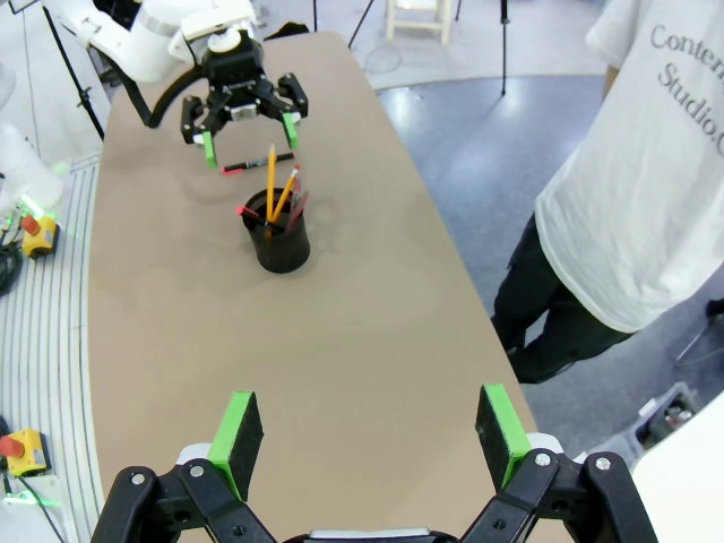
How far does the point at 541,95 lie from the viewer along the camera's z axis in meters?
2.334

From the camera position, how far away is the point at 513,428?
0.350 feet

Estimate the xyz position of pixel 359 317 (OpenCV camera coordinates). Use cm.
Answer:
(-0.5, 5.1, 56.8)

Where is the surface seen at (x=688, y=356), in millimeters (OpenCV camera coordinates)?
(1535, 361, 1478)

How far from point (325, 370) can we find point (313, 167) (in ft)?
1.174

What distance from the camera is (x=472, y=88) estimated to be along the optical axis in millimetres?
2330

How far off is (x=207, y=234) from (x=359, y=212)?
24.8cm

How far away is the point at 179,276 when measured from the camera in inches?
23.39

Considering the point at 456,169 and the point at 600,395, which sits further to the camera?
the point at 456,169

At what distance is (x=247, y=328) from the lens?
55.7 cm

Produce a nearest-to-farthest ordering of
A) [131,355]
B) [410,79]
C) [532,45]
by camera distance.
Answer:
[131,355] < [410,79] < [532,45]

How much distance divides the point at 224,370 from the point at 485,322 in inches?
14.50

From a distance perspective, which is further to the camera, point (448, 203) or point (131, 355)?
point (448, 203)

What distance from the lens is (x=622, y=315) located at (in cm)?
64.3

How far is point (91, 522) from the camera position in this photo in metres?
0.513

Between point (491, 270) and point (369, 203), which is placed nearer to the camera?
point (369, 203)

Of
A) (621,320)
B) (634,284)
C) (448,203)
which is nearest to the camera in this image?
(634,284)

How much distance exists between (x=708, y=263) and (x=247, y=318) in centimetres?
70.0

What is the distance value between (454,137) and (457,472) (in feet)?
6.416

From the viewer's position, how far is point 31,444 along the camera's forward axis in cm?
52.5

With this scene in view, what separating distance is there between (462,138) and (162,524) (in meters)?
2.253

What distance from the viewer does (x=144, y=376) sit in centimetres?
51.8

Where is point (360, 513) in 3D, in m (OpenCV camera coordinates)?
(-0.003, 0.283, 0.445)
